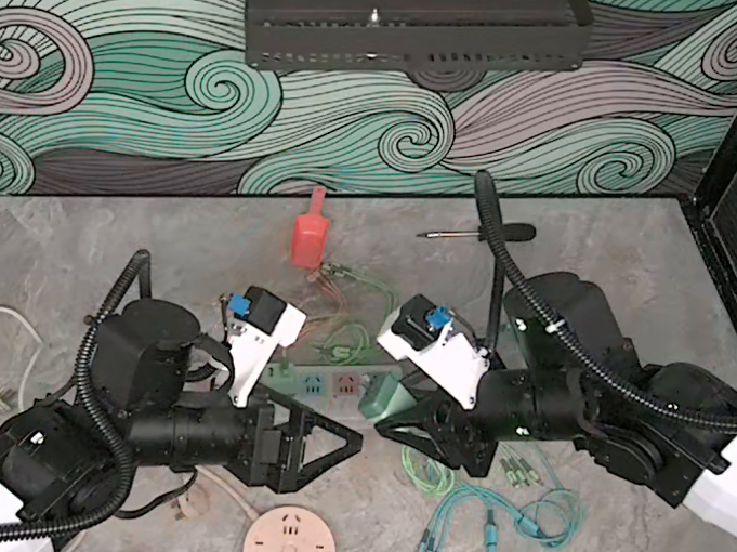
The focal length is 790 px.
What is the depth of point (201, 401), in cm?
60.4
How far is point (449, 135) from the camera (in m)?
1.20
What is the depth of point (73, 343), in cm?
106.3
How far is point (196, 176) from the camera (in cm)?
124.2
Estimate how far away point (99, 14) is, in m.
1.04
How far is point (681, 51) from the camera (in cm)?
107.9
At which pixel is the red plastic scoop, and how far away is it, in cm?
(313, 231), 118.0 cm
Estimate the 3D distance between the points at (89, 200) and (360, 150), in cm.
43.3
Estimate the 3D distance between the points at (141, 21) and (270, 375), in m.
0.50
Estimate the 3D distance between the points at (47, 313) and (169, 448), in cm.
58.0
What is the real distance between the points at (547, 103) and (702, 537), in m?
0.61
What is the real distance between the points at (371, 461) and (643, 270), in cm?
51.7
